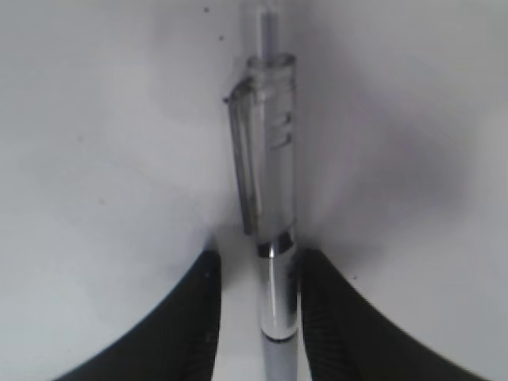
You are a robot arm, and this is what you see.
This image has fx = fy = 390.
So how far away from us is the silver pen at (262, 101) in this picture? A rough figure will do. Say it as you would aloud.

three inches

